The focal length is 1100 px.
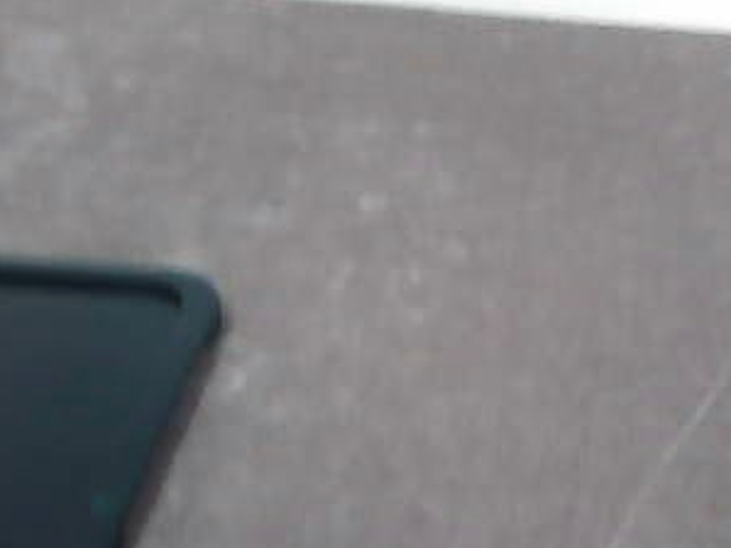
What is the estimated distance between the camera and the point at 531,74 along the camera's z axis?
0.61 metres

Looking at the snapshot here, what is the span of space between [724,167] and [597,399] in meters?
0.21

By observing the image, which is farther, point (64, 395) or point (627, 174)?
point (627, 174)

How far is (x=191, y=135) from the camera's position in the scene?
518 millimetres

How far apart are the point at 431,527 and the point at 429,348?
0.09 metres

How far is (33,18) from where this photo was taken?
646mm

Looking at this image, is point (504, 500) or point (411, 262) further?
point (411, 262)

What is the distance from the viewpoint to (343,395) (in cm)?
34.9

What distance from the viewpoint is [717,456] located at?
1.064 ft

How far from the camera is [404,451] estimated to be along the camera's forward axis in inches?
12.79

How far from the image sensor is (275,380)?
35.5 cm

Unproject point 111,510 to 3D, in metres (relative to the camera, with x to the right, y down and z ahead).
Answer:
(-0.066, 0.062, 0.293)

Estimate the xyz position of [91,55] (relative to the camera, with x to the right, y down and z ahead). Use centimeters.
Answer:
(-14.2, -11.4, 60.4)

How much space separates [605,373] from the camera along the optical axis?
36.1 cm

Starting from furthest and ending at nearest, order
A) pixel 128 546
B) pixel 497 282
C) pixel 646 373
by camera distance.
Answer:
pixel 497 282 > pixel 646 373 > pixel 128 546

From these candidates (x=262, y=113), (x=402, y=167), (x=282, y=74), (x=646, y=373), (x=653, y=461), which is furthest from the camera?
(x=282, y=74)

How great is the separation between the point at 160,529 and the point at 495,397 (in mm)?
114

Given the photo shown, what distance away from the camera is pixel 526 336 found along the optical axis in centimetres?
38.0

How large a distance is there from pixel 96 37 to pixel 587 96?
26.7 cm

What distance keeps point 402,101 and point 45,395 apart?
282 millimetres

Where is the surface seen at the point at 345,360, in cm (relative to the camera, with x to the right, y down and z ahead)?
(-0.6, 2.9, 36.6)

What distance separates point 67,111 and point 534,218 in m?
0.23

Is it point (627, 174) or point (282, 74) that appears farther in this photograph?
point (282, 74)
